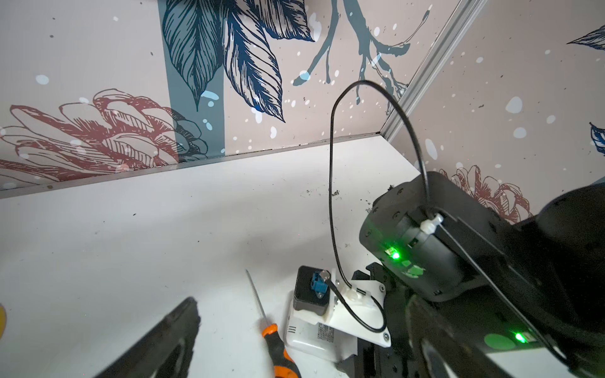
Prompt: How much reach is still needed along the approach axis to get level with the screwdriver?
Response: 6.2 cm

Prompt: left or right for the screwdriver
Response: left

Prompt: tell me up or down in the wrist image to point at the screwdriver
Response: down

